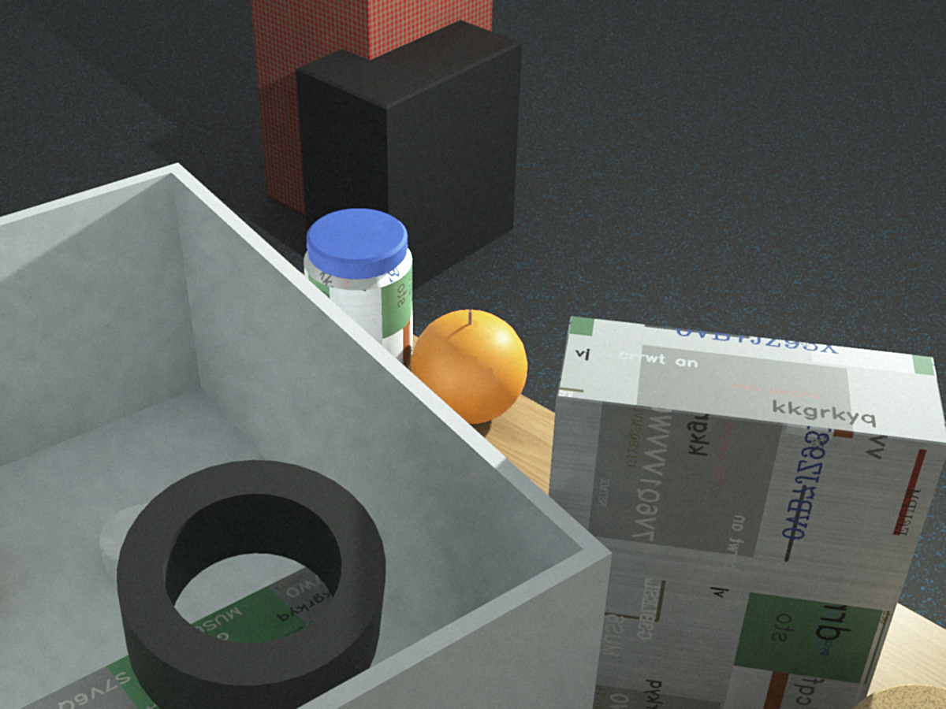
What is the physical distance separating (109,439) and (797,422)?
483mm

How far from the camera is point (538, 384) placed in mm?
2011

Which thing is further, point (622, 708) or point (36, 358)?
point (36, 358)

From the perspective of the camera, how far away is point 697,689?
0.639m

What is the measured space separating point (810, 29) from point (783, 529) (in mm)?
2759

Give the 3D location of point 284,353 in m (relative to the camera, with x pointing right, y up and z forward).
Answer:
(-0.107, 0.001, 0.741)

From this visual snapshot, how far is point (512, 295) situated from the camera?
219.9 cm

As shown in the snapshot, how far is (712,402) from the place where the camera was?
1.774ft

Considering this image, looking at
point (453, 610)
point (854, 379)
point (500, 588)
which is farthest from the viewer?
point (453, 610)

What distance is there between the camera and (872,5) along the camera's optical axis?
10.596 feet

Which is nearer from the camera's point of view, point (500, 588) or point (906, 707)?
point (906, 707)

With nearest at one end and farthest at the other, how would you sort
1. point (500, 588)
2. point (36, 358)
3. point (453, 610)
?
point (500, 588), point (453, 610), point (36, 358)

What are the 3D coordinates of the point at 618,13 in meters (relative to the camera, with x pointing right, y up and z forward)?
(0.353, 0.826, 3.151)

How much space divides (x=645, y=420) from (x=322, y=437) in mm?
253

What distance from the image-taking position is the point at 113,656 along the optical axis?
70.4 cm

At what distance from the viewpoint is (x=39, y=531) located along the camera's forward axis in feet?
2.548

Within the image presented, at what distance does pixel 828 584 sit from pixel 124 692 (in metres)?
0.316

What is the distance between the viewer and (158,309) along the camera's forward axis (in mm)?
832

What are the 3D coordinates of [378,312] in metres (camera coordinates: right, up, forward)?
(-0.060, 0.027, 0.821)

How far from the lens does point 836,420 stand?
0.534 meters

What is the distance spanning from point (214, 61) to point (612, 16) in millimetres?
957

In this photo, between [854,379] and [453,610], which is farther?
[453,610]

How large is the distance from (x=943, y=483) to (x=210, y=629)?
4.864 feet
